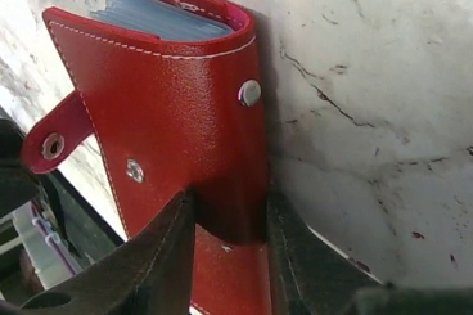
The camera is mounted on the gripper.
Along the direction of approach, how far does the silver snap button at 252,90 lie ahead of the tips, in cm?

0.6 centimeters ahead.

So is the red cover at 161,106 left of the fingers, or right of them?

Left, no doubt.

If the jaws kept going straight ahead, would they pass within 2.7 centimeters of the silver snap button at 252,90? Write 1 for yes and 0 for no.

0

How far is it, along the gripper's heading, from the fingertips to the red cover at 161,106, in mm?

Around 10 millimeters forward.

